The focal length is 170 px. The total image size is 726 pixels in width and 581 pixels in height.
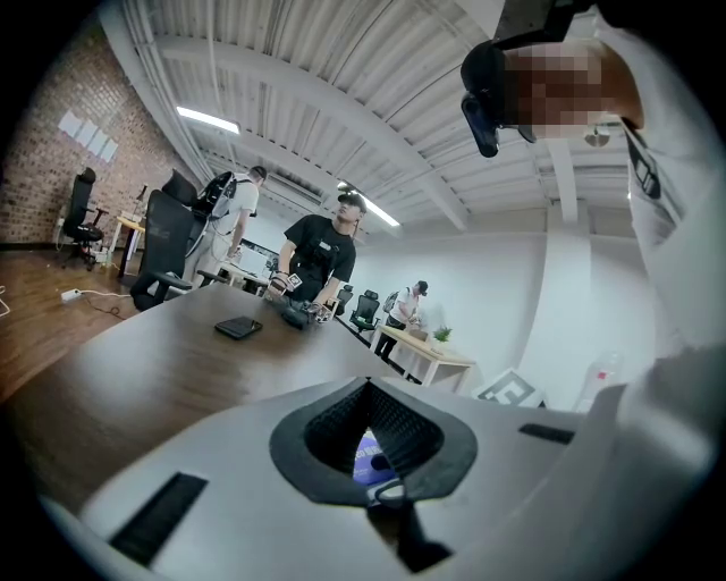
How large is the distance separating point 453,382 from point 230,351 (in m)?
2.48

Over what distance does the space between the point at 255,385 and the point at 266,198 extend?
585.5cm

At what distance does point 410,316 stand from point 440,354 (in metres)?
1.09

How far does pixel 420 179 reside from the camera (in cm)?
189.0

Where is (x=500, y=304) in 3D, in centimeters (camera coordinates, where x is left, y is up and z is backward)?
(-173.5, -17.5, -184.1)

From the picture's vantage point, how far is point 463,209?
2366mm

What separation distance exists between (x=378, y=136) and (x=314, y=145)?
136.2 centimetres

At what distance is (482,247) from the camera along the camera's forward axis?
2219 millimetres

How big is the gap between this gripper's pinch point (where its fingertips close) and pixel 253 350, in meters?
0.38

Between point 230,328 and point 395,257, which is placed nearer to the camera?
point 230,328

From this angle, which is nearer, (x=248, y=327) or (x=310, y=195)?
(x=248, y=327)

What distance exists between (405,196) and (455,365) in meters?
2.85

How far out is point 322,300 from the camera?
106.6 centimetres

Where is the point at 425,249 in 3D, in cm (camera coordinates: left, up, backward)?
(-117.4, 80.1, -311.2)

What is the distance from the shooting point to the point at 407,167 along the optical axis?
1793 mm

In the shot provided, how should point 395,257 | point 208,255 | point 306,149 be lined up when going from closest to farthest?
point 208,255 → point 306,149 → point 395,257

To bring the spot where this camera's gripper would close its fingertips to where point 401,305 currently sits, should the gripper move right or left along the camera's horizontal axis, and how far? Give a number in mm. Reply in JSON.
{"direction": "right", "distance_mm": 546}

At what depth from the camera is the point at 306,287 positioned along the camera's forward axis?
112.0cm

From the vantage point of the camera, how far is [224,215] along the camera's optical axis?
43.61 inches

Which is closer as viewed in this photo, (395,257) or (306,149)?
(306,149)

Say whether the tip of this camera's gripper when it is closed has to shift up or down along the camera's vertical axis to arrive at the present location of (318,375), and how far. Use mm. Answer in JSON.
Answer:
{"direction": "down", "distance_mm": 155}

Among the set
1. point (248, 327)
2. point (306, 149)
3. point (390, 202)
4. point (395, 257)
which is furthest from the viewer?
point (395, 257)

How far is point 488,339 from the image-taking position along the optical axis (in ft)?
6.06

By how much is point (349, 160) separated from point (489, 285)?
281.6 centimetres

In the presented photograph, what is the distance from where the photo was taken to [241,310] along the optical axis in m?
0.56

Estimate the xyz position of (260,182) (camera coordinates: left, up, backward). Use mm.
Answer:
(1072, 1124, -1431)

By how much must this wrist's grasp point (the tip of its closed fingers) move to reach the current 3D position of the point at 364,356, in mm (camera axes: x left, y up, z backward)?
(7, -215, -559)
